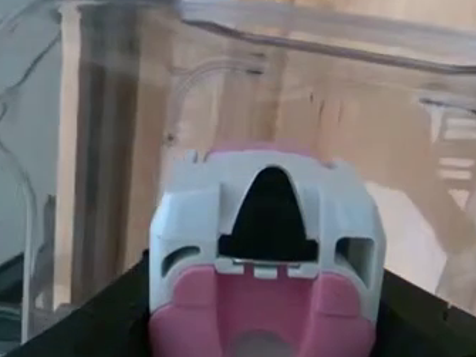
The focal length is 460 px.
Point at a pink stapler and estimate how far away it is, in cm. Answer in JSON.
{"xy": [269, 233], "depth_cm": 7.5}
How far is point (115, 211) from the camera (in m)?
0.22
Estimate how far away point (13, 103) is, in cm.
21.6
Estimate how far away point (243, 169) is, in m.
0.08
